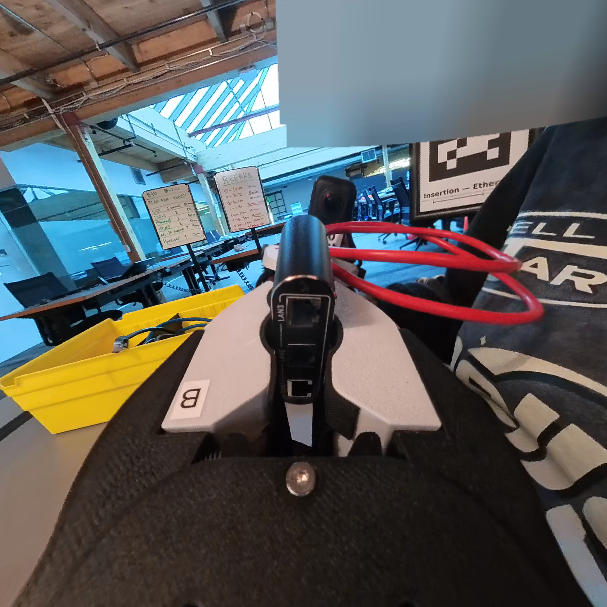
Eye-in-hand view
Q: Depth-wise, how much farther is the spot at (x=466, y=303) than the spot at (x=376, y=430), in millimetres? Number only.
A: 262
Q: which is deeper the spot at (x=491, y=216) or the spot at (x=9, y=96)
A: spot at (x=9, y=96)
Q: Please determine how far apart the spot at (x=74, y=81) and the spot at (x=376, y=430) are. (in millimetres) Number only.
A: 5604
